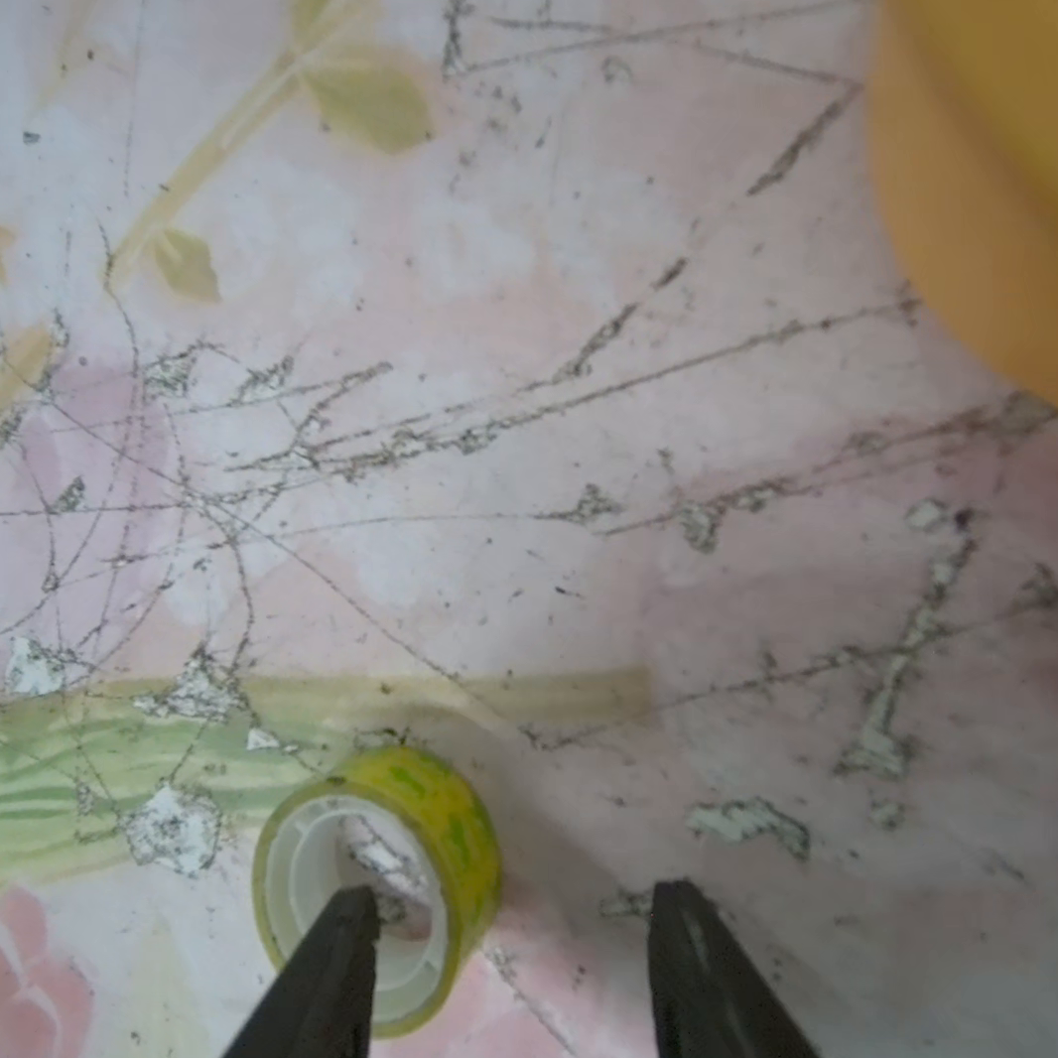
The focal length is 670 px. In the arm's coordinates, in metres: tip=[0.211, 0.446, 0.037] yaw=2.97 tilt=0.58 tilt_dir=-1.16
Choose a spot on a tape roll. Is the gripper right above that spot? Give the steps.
Tape roll: pixel (454, 811)
Spot straight below the gripper: (552, 860)
Error right in the image ≈ -0.015 m
Error up in the image ≈ 0.009 m
Image right, in the arm's axes = (cos(yaw), sin(yaw)) = (cos(2.97), sin(2.97)) = (-0.985, 0.171)
Image up, in the arm's axes = (-sin(yaw), cos(yaw)) = (-0.171, -0.985)
Move = error right × image right + error up × image up = -0.015 × (-0.985, 0.171) + 0.009 × (-0.171, -0.985) = (0.013, -0.011) m
Goal = tip + move = (0.211, 0.446) + (0.013, -0.011) = (0.224, 0.435) m
Length of the move = √(0.013² + (-0.011)²) = 0.017 m
Lined up (within 0.02 m)? 0.017 < 0.02, so yes
